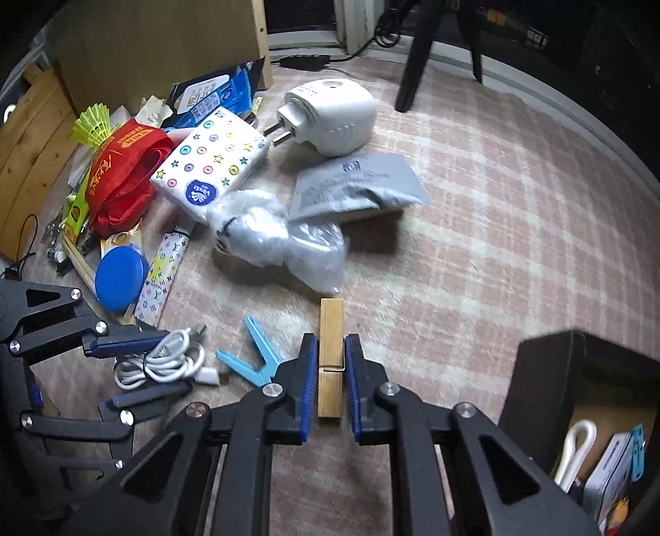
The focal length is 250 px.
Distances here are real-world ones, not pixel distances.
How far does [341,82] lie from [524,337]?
20.2 cm

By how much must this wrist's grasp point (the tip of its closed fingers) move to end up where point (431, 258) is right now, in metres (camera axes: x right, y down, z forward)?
(0.057, -0.046, 0.009)

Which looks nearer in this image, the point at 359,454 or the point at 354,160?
the point at 359,454

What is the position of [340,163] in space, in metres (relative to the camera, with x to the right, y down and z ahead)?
(0.006, -0.071, 0.150)

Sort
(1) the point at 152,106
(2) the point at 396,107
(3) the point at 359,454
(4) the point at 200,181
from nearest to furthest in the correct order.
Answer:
(3) the point at 359,454 → (4) the point at 200,181 → (2) the point at 396,107 → (1) the point at 152,106

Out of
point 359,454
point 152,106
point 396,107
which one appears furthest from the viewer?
point 152,106

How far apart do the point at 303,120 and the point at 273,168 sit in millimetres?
49

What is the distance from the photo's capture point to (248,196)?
0.131 metres

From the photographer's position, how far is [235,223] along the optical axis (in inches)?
4.79

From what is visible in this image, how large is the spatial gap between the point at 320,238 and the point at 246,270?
54mm

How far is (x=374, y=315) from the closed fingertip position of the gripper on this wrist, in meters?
0.027

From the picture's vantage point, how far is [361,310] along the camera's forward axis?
133 millimetres

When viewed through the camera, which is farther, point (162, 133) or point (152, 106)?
point (152, 106)

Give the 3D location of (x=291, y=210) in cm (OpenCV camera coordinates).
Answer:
(-2.0, -3.4, 12.8)

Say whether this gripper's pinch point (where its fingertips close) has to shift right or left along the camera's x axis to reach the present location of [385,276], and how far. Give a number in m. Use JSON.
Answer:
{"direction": "right", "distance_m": 0.029}

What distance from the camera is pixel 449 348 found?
121mm

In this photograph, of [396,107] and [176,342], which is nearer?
[176,342]

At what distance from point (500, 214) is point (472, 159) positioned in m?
0.051

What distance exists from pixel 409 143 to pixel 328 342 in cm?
15.5

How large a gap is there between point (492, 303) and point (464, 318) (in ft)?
0.072

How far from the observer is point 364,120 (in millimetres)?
146

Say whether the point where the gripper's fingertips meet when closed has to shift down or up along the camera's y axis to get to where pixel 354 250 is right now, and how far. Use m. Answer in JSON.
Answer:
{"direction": "up", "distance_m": 0.051}

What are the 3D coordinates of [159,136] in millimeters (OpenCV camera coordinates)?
(-142, -115, 151)

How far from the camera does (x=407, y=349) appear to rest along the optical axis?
12.4cm

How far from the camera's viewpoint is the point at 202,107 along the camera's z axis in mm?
184

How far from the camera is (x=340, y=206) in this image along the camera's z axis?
0.121 m

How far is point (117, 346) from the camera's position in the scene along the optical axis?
99 mm
